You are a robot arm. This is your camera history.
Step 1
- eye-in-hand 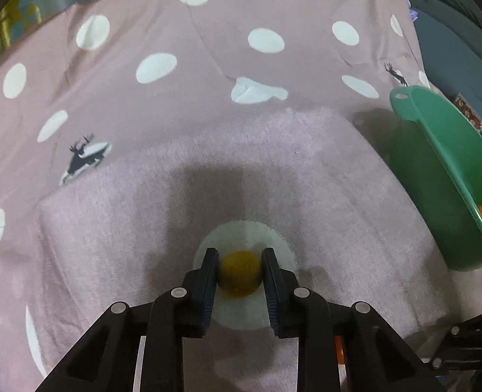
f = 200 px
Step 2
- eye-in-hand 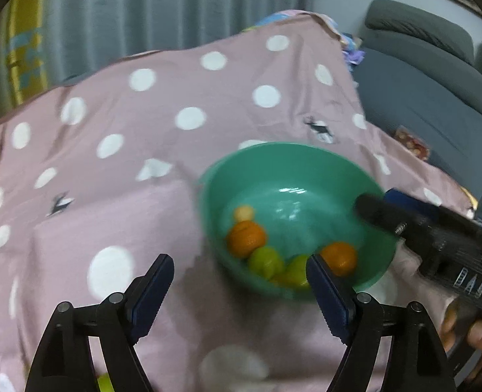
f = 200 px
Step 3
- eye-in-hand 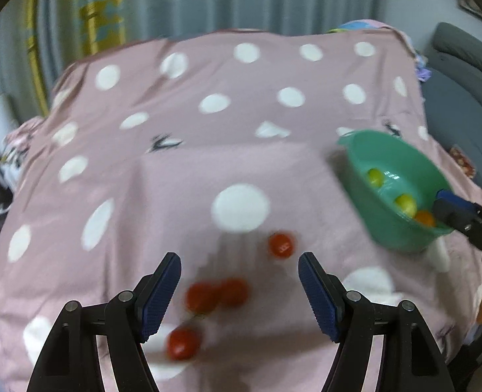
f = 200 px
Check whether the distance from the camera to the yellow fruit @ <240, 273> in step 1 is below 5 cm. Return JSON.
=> {"estimate": false}
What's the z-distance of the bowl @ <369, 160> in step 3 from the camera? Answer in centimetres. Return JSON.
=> {"estimate_cm": 29.7}
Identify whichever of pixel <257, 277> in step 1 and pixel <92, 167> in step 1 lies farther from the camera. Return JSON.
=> {"estimate": "pixel <92, 167> in step 1"}
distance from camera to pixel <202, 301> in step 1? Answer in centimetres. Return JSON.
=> {"estimate_cm": 7.4}
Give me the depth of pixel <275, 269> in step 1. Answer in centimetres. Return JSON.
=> {"estimate_cm": 9.5}
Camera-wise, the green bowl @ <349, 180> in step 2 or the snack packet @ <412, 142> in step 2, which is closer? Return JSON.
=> {"estimate": "green bowl"}
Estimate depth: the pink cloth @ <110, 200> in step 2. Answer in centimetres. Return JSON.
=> {"estimate_cm": 24.5}
